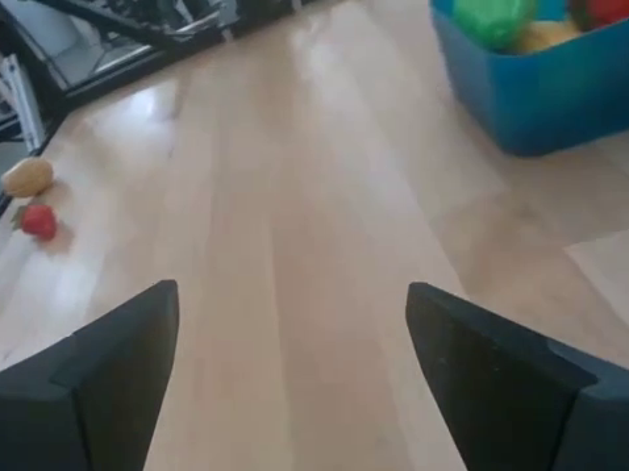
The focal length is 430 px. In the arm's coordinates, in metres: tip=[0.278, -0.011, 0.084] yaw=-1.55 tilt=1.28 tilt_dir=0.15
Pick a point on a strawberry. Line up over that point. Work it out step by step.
Strawberry: pixel (36, 219)
Where the gripper would land: (376, 456)
Offset right in the picture ≈ -0.264 m
Offset up in the picture ≈ 0.250 m
Picture right, in the arm's axes = (cos(yaw), sin(yaw)) = (cos(-1.55), sin(-1.55)) = (0.021, -1.000)
Picture up, in the arm's axes = (-sin(yaw), cos(yaw)) = (1.000, 0.021)
Move = offset right · picture right + offset up · picture up = -0.264 · (0.021, -1.000) + 0.250 · (1.000, 0.021) = (0.244, 0.269) m
Goal = tip + move = (0.278, -0.011) + (0.244, 0.269) = (0.522, 0.258) m
Distance to move = √(0.244² + 0.269²) = 0.363 m
Lined up before the move (within 0.02 m)? 0.363 ≥ 0.02, so no
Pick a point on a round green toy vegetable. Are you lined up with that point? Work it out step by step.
Round green toy vegetable: pixel (486, 24)
Where the gripper would land: (376, 456)
Offset right in the picture ≈ 0.127 m
Offset up in the picture ≈ 0.210 m
Picture right, in the arm's axes = (cos(yaw), sin(yaw)) = (cos(-1.55), sin(-1.55)) = (0.021, -1.000)
Picture up, in the arm's axes = (-sin(yaw), cos(yaw)) = (1.000, 0.021)
Move = offset right · picture right + offset up · picture up = 0.127 · (0.021, -1.000) + 0.210 · (1.000, 0.021) = (0.213, -0.123) m
Goal = tip + move = (0.278, -0.011) + (0.213, -0.123) = (0.491, -0.134) m
Distance to move = √(0.213² + (-0.123)²) = 0.246 m
Lined up (within 0.02 m)? 0.246 ≥ 0.02, so no
